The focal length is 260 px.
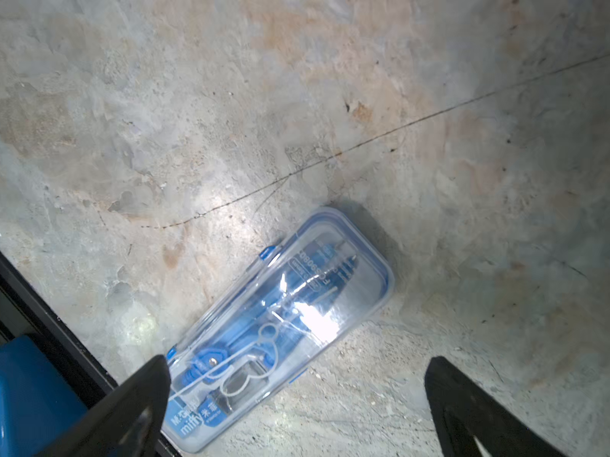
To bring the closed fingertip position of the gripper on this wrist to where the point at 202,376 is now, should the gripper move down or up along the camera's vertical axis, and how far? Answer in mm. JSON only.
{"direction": "down", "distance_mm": 25}

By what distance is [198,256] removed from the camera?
5.52 inches

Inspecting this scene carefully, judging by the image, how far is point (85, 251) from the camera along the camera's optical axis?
0.151 m

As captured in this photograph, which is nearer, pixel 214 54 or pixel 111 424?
pixel 111 424

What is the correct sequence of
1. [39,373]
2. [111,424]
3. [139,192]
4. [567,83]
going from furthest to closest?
[39,373] → [139,192] → [567,83] → [111,424]

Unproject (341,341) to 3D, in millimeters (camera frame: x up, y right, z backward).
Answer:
(-56, 19, -138)

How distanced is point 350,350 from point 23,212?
0.212 metres

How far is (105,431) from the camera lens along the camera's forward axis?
6.6cm

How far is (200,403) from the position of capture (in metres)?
0.140

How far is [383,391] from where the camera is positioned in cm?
14.1

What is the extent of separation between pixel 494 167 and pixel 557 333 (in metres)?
0.078

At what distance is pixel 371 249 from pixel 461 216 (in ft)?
0.142

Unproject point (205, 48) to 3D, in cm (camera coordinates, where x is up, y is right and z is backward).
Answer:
(8.0, -4.7, -11.9)

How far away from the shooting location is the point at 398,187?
0.395 feet

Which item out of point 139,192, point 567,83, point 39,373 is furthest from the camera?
point 39,373

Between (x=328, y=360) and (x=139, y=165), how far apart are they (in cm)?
14.2

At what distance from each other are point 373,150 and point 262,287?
3.11 inches

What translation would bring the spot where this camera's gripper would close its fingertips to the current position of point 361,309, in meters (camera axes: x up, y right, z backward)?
(0.016, 0.029, -0.022)

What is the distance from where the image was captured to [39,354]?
6.56 inches

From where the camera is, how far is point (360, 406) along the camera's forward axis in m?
0.144

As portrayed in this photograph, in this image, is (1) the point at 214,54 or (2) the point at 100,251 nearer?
(1) the point at 214,54

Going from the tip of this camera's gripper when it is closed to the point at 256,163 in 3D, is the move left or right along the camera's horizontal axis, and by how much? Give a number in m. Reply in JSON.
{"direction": "left", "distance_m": 0.020}

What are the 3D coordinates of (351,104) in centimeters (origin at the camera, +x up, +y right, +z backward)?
(5.2, 2.1, -11.6)

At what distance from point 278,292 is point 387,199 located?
6.5 cm

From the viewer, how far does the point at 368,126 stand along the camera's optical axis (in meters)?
0.117

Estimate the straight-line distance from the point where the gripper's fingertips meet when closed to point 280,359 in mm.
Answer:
35

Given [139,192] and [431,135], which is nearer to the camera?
[431,135]
